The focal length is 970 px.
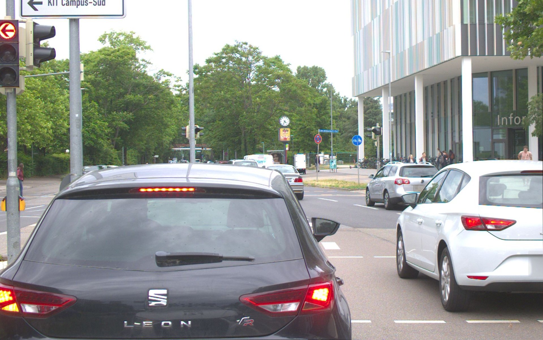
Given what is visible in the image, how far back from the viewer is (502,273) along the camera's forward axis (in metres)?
8.11

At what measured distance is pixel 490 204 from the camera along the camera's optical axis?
8.54m

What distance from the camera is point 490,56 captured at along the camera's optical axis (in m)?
67.3

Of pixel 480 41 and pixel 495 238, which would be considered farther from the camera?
pixel 480 41

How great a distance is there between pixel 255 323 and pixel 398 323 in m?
5.02

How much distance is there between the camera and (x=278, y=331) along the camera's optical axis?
4.09 m

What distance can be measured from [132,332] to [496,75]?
3049 inches

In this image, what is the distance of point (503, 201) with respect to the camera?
8426mm

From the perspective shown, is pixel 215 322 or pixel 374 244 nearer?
pixel 215 322

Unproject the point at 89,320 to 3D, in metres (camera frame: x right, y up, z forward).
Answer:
(-0.76, -0.64, 4.08)

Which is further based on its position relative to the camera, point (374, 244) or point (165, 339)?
point (374, 244)

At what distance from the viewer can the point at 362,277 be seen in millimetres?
12244

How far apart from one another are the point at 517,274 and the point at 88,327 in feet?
16.2

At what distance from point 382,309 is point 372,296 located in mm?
987

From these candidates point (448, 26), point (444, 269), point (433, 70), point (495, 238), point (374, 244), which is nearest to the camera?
point (495, 238)

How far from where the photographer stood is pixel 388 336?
819 centimetres

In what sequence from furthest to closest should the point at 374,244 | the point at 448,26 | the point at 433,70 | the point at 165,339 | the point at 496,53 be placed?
1. the point at 433,70
2. the point at 448,26
3. the point at 496,53
4. the point at 374,244
5. the point at 165,339

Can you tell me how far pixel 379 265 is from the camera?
539 inches

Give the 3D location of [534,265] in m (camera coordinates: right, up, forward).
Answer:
(2.19, -0.81, 8.03)

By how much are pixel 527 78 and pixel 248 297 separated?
7603cm

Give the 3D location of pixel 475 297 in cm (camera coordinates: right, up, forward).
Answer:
(179, -113, 842)

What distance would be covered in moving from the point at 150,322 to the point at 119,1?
12.6m

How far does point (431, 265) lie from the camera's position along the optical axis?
10.2 m
